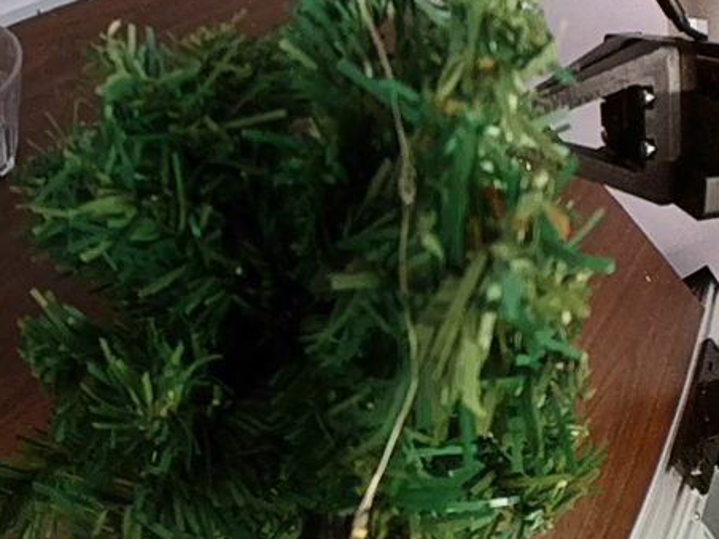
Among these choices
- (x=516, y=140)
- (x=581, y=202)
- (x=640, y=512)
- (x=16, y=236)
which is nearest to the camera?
(x=516, y=140)

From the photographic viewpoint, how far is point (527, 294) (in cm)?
6.8

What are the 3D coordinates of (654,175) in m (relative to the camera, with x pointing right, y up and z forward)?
(0.122, 0.038, 0.195)

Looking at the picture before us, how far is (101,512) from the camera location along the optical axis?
3.62 inches

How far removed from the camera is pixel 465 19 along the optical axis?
0.08m

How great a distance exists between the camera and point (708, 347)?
1.820 ft

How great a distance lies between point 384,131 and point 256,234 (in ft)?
0.18

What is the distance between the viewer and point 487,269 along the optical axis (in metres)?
0.07

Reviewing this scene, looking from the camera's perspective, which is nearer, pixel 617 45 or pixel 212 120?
pixel 212 120

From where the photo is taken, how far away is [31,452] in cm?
13.5

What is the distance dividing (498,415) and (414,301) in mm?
36

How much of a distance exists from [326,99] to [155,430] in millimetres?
77

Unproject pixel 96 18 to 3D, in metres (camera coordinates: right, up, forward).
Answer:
(-0.237, 0.229, 0.409)

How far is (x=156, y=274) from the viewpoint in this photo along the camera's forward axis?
12.7 cm

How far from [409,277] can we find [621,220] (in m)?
0.61

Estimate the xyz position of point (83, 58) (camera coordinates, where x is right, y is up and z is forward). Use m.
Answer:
(-0.230, 0.178, 0.383)

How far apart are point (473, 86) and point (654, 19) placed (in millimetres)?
611

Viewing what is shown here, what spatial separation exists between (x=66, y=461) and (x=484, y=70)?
14.7 centimetres

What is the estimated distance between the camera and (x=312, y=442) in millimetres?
110

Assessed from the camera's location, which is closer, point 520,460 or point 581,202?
point 520,460

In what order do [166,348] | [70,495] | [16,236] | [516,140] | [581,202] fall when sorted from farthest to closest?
[581,202]
[16,236]
[166,348]
[70,495]
[516,140]

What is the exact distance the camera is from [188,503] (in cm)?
10.3

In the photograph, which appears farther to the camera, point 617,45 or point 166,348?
point 617,45
